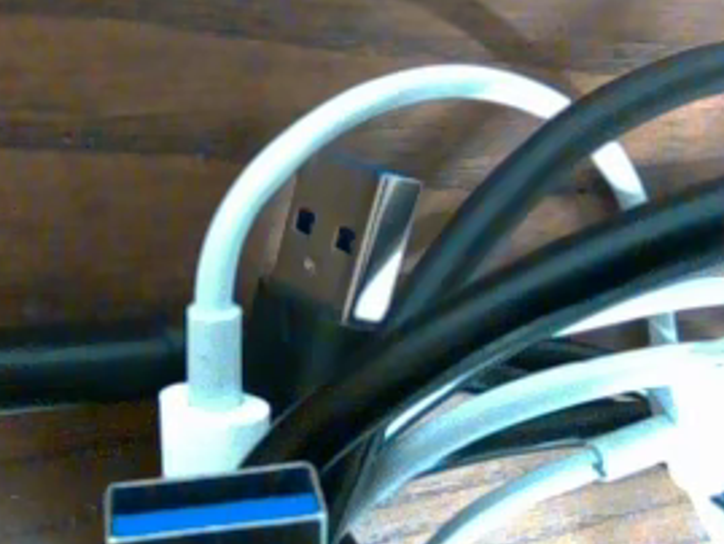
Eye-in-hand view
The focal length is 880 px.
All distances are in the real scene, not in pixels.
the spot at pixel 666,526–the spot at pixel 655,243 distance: 3 in
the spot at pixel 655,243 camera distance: 3 in
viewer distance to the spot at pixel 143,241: 3 in
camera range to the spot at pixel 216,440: 3 in
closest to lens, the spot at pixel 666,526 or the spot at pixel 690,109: The spot at pixel 690,109
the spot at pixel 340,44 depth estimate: 3 in
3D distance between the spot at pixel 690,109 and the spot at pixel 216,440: 3 in
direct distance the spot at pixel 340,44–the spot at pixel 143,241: 1 in
